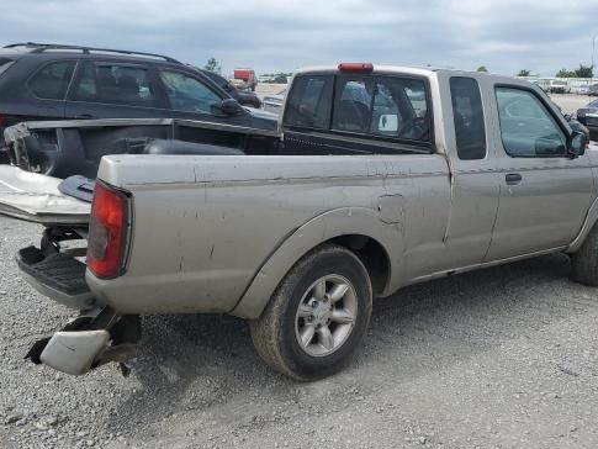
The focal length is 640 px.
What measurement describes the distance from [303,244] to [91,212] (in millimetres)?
1055

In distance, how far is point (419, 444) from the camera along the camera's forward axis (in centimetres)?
303

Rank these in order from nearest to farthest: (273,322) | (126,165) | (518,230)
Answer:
(126,165)
(273,322)
(518,230)

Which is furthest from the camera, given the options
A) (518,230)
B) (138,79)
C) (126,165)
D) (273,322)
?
(138,79)

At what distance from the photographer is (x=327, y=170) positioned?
3.39 metres

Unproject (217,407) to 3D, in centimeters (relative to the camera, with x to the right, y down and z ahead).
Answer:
(-42, 95, 330)

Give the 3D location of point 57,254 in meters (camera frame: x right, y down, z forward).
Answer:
(-1.37, 0.17, 3.63)

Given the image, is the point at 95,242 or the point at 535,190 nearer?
the point at 95,242

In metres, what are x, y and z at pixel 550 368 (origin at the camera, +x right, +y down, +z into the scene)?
(1.53, 0.88, 3.91)

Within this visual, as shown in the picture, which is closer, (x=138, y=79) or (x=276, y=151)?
(x=276, y=151)

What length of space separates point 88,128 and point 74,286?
172cm

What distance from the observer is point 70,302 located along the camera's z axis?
118 inches

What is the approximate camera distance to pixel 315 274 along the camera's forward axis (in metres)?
3.39

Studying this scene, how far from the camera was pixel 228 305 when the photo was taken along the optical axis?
3.17 meters

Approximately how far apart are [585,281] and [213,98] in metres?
4.77

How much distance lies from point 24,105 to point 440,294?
463 cm

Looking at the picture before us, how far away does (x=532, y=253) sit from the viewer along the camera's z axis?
490cm

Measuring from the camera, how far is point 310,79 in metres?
4.98

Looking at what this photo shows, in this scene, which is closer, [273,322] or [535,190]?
[273,322]

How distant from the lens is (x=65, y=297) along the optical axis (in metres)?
3.01

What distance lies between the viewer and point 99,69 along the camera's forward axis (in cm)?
724

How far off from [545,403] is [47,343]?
102 inches

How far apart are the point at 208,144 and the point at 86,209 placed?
5.37 feet
